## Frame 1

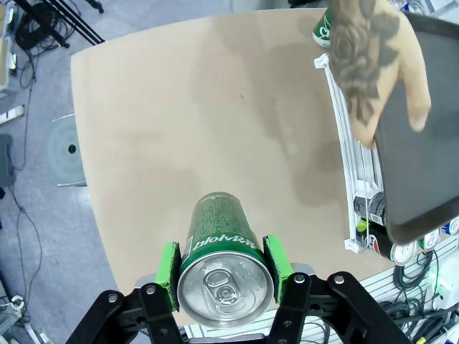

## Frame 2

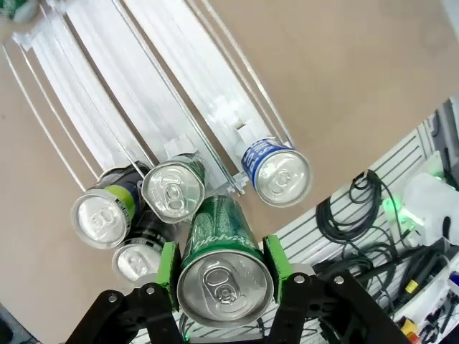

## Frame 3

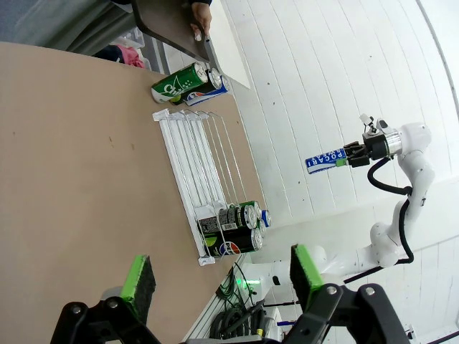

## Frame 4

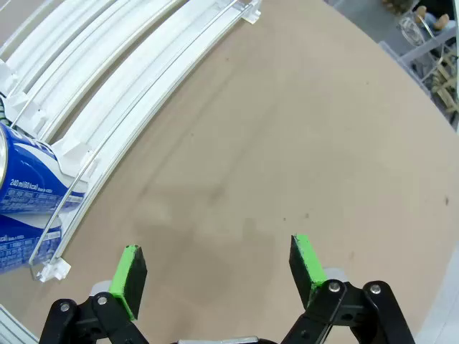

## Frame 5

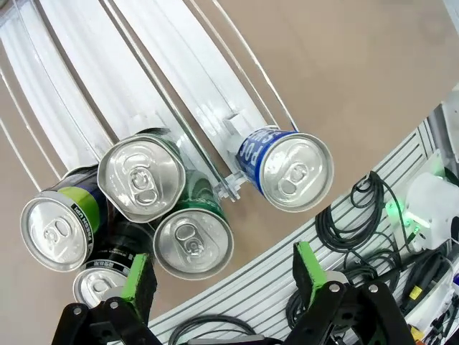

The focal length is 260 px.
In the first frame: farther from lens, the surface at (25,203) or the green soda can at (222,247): The surface at (25,203)
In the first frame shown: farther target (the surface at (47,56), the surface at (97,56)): The surface at (47,56)
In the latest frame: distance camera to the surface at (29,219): 13.4 cm
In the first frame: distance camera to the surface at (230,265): 12.2 cm
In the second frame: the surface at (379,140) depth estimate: 37.0 cm
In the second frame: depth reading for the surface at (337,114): 35.2 cm
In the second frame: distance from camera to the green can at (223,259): 12.2 cm
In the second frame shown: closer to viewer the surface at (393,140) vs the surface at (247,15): The surface at (247,15)
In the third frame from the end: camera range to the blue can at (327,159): 76.2 cm
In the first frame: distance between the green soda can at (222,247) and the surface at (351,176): 41.5 cm
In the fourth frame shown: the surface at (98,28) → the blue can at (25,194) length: 22.3 cm
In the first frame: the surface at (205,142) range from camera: 44.6 cm
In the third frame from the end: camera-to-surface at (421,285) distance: 150.1 cm
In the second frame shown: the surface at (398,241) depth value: 55.4 cm
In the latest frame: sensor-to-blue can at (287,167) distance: 15.9 cm
